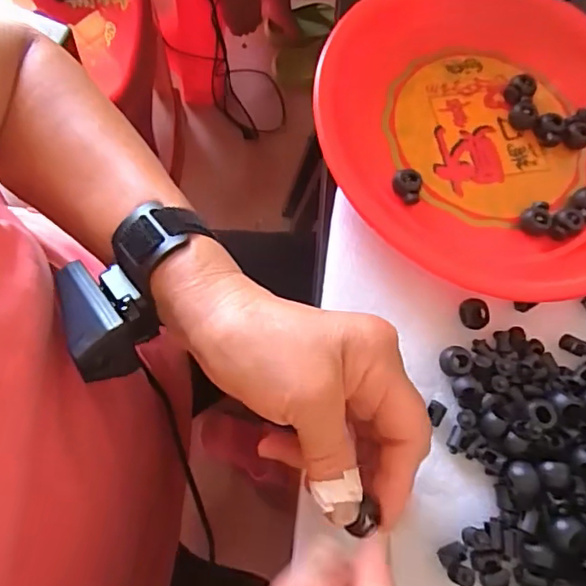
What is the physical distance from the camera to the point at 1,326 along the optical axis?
25.2 centimetres

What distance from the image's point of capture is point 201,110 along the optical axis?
113.5 cm

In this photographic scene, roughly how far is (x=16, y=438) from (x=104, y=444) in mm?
82

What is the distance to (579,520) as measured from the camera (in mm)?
307

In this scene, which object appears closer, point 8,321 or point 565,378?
point 8,321

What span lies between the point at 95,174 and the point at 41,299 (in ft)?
0.251

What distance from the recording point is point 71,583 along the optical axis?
318 millimetres

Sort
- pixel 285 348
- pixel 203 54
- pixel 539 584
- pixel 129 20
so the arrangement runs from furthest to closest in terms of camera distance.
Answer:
pixel 203 54, pixel 129 20, pixel 539 584, pixel 285 348

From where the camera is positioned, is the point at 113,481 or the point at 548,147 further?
the point at 548,147

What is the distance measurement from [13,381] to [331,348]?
145 millimetres

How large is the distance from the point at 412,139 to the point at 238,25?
2.698 ft

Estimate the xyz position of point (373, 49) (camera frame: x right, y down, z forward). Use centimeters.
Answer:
(5.2, -16.1, 37.0)

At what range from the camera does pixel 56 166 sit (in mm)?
313

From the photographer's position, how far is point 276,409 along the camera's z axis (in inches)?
10.12

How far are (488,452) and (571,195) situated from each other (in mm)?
174

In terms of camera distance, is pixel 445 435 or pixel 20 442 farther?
pixel 445 435

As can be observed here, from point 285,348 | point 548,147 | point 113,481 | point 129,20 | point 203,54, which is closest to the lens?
point 285,348

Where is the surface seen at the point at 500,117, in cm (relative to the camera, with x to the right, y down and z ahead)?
(13.8, -11.9, 38.6)

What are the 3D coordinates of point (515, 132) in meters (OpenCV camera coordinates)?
(0.146, -0.108, 0.383)

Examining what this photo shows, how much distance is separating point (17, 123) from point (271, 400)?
21.2 cm

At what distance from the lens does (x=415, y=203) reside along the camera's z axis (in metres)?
0.351

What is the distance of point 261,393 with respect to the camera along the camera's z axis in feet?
0.838

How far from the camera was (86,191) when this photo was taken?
12.08 inches
